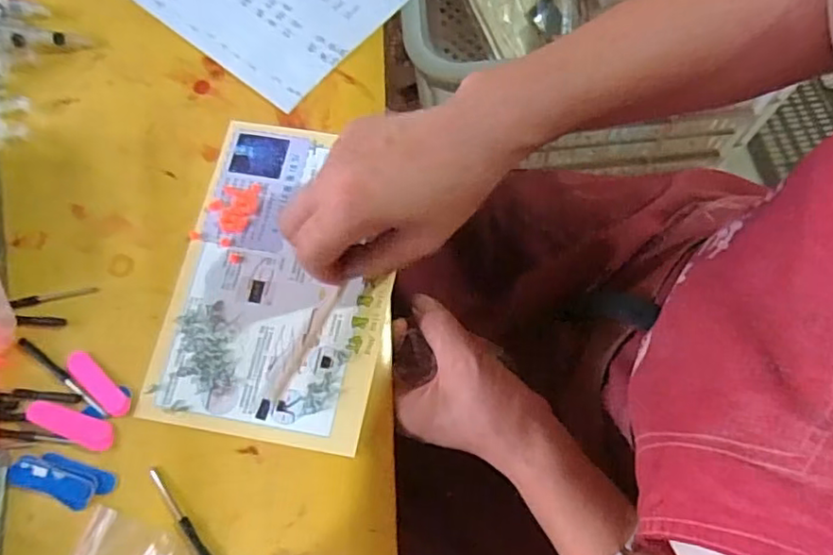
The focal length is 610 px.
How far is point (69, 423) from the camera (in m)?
0.36
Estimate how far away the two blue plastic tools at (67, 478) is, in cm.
35.7
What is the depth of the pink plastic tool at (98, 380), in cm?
37.2
